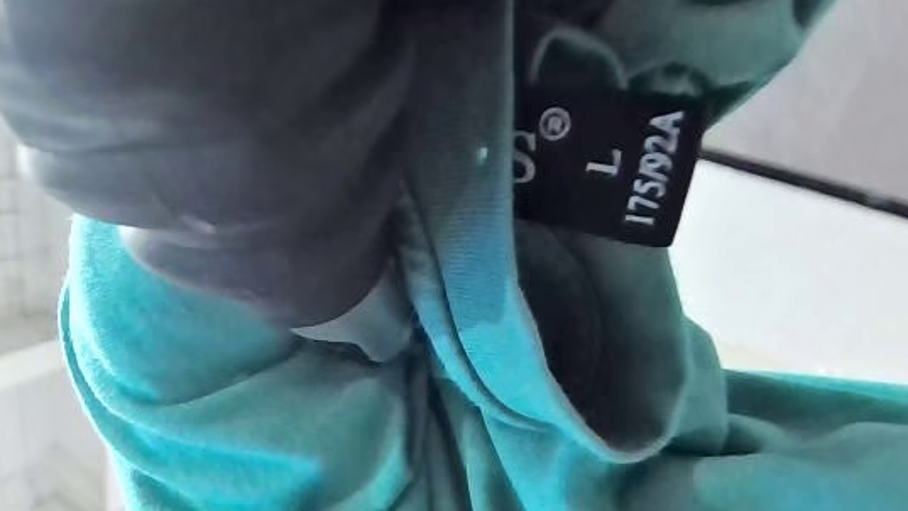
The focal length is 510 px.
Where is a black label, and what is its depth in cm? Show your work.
Position in the image: (604, 159)
Endpoints: (596, 234), (614, 91)
Span in pixels = sqrt((614 - 596)**2 + (234 - 91)**2) = 144 px
True span ~ 2.0 cm
Depth = focal length * true span / span in pixels = 510 * 2.0 / 144 = 7.1 cm
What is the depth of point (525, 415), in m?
0.084
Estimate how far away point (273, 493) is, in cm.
8.9
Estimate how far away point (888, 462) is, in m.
0.090
